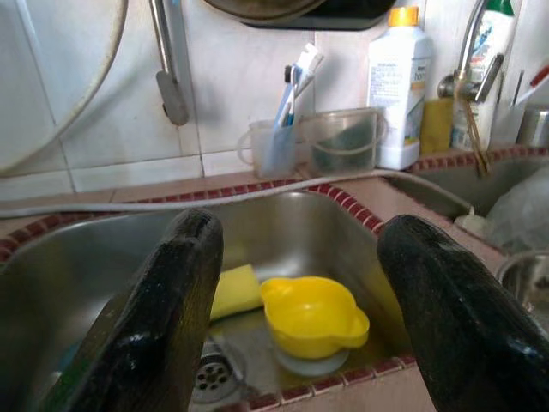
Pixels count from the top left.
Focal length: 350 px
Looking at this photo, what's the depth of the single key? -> I can't find the single key in this picture.
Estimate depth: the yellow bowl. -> 428 millimeters.
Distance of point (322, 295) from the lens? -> 437 millimeters.
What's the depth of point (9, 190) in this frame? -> 476 millimeters.
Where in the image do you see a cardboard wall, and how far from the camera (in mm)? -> I can't tell, because I don't see any cardboard wall.
